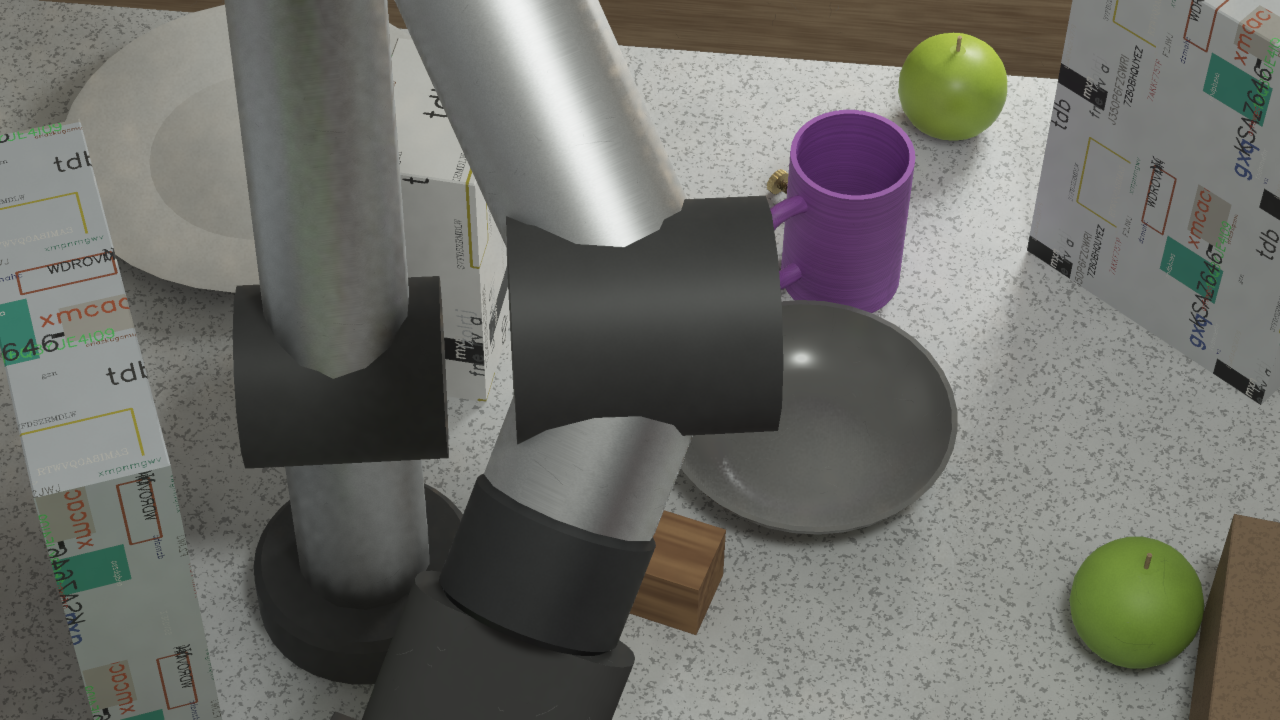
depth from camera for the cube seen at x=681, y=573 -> 130 cm.
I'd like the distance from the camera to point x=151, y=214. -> 149 cm.
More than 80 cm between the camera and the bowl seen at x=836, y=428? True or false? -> True.
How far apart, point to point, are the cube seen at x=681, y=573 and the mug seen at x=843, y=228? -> 22 cm.
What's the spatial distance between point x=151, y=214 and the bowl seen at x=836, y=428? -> 40 cm.
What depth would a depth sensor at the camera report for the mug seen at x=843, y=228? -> 140 cm.
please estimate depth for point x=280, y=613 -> 129 cm.
